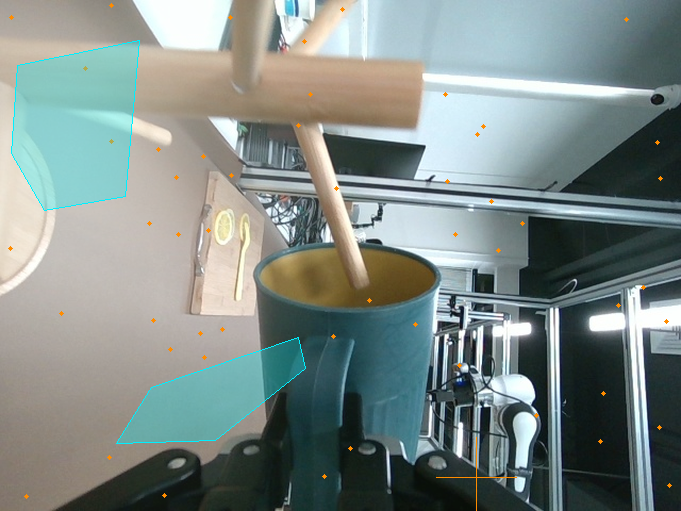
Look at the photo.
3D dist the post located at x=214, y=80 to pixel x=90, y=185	33 cm
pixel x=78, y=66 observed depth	15 cm
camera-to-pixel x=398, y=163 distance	134 cm
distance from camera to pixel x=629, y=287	133 cm
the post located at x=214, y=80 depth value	14 cm
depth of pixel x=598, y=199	78 cm
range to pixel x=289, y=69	14 cm
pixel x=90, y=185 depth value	40 cm
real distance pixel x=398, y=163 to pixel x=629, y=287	86 cm
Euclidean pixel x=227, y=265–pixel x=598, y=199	71 cm
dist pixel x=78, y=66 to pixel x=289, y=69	8 cm
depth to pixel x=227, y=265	76 cm
